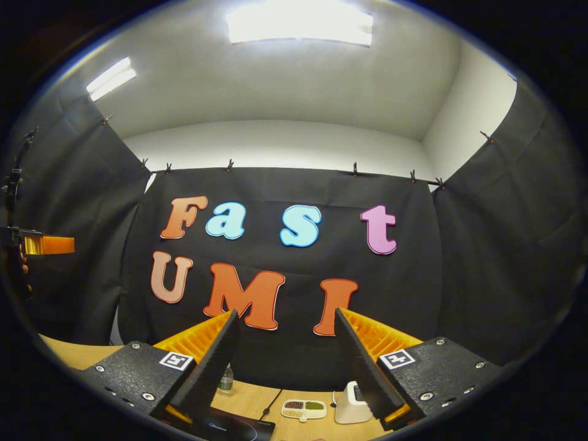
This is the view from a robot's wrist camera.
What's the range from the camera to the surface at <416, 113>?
Its depth is about 1.47 metres.
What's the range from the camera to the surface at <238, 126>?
Roughly 1.76 metres from the viewpoint.
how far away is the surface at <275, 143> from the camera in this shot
Estimated at 1.66 metres.
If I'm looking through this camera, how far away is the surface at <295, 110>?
1.70 metres.
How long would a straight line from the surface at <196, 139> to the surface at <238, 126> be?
Looks like 0.44 metres.
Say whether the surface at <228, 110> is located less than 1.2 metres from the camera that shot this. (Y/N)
N
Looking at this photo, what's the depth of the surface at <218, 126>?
Maybe 1.77 metres.
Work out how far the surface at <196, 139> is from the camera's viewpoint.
I'd estimate 1.69 metres.
